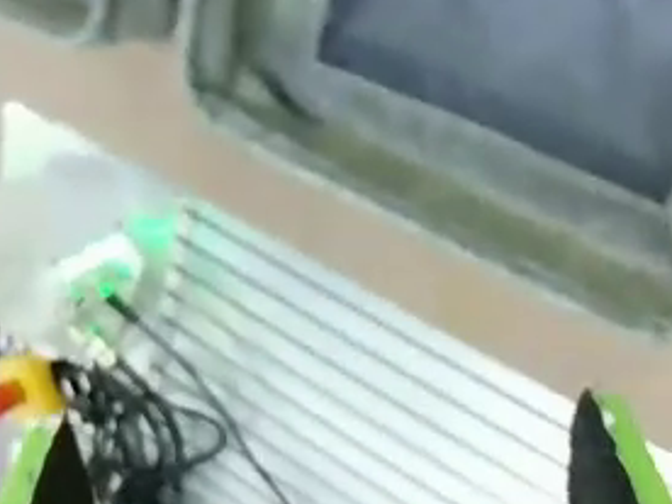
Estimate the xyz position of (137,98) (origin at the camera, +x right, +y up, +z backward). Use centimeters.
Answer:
(-13.1, 10.1, -57.2)

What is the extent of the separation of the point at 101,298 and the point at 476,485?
37.3cm

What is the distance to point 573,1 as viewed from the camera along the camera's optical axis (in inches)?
15.71

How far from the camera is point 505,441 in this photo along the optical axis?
2.200 ft

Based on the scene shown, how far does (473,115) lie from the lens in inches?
17.53

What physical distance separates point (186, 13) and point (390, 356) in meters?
0.361

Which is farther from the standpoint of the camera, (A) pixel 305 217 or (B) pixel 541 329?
(A) pixel 305 217

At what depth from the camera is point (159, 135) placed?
571 mm

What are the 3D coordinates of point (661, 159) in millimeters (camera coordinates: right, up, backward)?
(153, 42, -399)

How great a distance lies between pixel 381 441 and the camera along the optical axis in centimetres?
73.5

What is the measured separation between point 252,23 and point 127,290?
40.8 centimetres

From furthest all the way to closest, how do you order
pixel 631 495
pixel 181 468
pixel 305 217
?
pixel 181 468 > pixel 305 217 > pixel 631 495

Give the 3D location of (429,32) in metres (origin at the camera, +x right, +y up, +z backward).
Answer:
(0.048, 0.111, -0.444)

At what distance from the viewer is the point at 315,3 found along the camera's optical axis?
470 millimetres

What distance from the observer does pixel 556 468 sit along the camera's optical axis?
0.655 m

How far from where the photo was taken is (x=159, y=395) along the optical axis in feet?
2.706

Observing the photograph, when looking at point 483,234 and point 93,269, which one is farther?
point 93,269

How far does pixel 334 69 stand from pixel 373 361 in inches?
11.91

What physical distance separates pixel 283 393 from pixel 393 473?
0.119 m

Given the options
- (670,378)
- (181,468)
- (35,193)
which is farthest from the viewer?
(181,468)

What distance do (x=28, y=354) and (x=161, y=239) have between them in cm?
24.6

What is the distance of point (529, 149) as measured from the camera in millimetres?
435

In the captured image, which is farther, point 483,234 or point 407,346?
point 407,346
